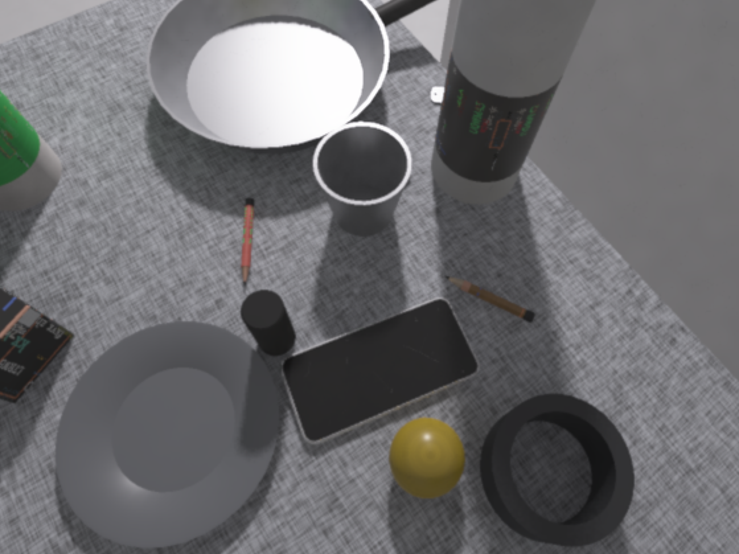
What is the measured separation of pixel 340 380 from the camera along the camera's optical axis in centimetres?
46.4

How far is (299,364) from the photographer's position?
469 millimetres

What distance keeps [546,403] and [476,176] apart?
204 mm

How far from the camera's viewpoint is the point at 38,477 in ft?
1.46

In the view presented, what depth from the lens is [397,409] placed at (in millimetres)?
456

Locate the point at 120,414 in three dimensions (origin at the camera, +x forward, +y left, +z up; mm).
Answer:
(458, 197, -109)

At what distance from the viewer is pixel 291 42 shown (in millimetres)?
611

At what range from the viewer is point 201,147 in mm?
562

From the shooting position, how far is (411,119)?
0.58m

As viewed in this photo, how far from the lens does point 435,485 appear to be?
0.40 meters

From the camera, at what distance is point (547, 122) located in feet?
3.10

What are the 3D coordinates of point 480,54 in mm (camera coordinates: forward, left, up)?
(372, -77, 152)

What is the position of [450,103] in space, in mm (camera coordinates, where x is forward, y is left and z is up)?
(442, -66, 140)
